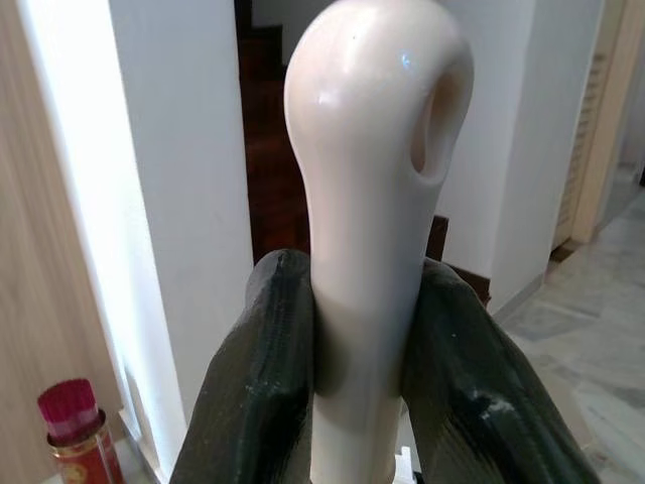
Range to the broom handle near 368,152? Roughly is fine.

Its depth is about 2 in.

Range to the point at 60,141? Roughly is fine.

Its depth is about 29 in.

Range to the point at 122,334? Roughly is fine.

Its depth is about 31 in.

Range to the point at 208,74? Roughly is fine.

Its depth is about 19 in.

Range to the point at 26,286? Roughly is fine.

Its depth is about 32 in.

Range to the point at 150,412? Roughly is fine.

Its depth is about 31 in.

